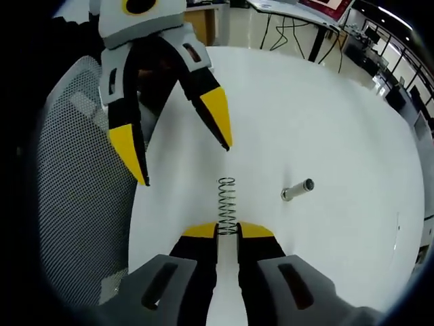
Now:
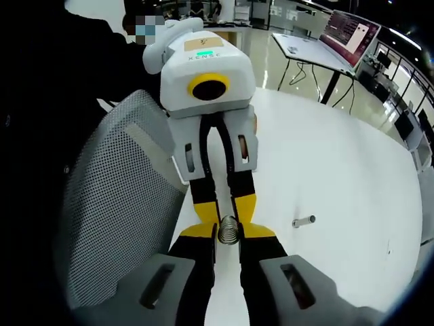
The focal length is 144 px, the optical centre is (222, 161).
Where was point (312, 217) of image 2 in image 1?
[309, 182]
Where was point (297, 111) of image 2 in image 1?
[277, 66]
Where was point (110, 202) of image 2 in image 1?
[58, 182]
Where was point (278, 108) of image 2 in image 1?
[254, 63]
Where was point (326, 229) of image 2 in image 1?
[329, 201]
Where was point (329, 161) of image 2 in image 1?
[322, 116]
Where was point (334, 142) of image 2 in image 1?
[325, 96]
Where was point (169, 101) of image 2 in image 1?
moved
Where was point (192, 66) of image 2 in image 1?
out of view
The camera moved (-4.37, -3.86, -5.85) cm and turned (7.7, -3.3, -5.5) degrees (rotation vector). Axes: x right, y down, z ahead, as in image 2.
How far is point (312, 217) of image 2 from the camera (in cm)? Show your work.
Same point in image 1: (309, 182)
Lens distortion: too large to triangulate
Estimated depth ≈ 16.4 cm
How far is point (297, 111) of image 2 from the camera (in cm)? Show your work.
Same point in image 1: (277, 66)
Lens distortion: too large to triangulate
Estimated depth ≈ 35.9 cm
